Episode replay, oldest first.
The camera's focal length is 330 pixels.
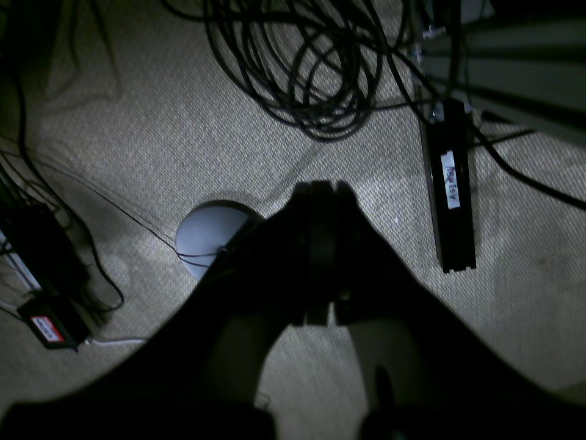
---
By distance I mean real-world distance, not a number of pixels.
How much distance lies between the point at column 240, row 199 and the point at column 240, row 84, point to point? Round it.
22 centimeters.
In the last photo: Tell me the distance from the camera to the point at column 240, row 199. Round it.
70 centimeters.
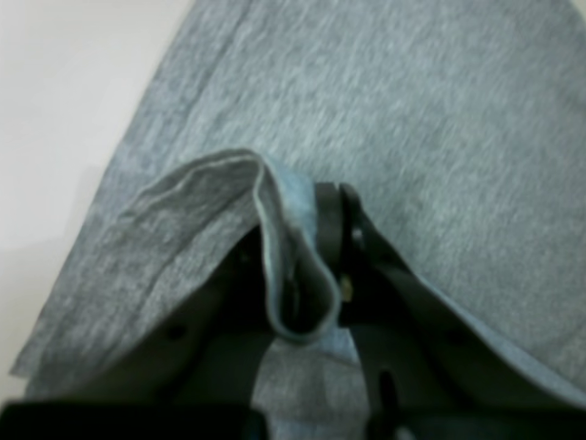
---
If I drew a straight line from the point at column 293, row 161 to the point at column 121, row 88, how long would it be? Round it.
8 centimeters.
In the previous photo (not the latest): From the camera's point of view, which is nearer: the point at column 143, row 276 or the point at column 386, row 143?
The point at column 386, row 143.
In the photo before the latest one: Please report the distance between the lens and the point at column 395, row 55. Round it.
52 centimeters.
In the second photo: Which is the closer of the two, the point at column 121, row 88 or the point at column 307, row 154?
The point at column 121, row 88.
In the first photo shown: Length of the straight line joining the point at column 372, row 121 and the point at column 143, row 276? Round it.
65 centimeters.
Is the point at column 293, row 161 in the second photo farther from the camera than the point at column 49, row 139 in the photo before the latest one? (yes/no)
No.
